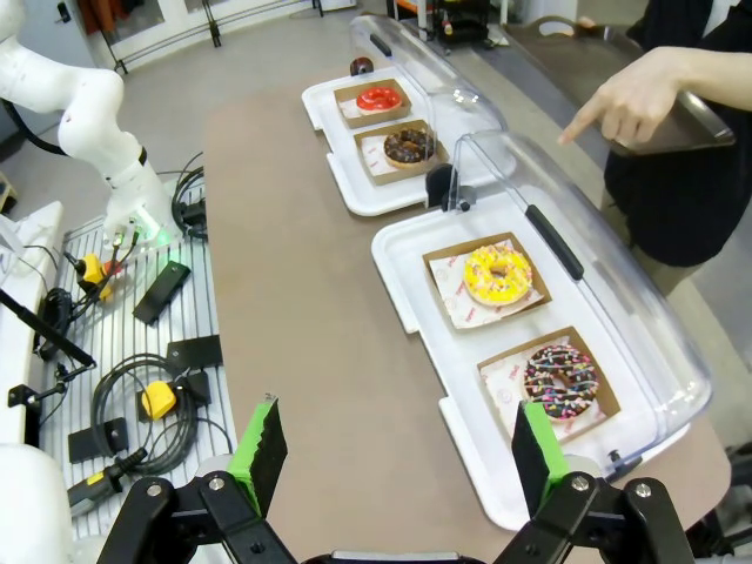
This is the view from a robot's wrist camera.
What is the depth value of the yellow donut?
It's about 57.8 centimetres away.
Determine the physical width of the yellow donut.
About 9.2 centimetres, judging by the image.
